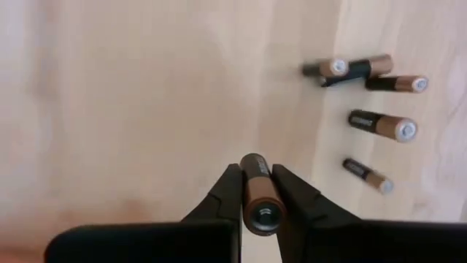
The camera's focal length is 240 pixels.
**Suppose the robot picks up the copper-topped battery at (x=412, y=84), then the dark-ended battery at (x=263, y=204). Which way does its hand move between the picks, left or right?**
left

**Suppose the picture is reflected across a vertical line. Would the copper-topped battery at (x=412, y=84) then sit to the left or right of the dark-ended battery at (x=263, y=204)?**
left

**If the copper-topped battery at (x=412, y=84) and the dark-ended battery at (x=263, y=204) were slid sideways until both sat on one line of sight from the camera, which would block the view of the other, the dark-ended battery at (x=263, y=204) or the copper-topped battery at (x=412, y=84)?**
the dark-ended battery

